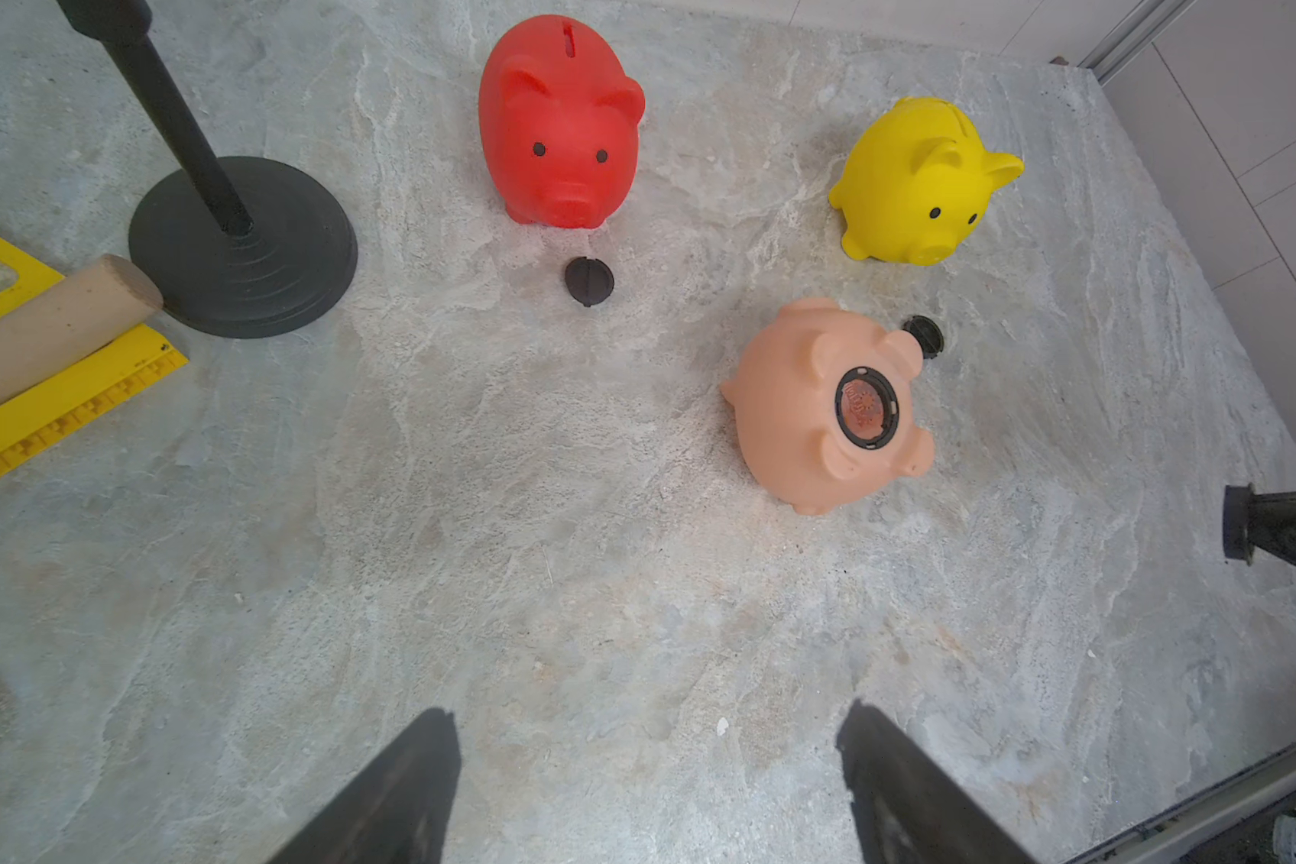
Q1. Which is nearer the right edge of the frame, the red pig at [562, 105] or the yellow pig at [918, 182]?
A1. The yellow pig

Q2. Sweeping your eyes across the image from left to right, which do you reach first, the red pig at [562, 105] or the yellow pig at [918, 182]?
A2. The red pig

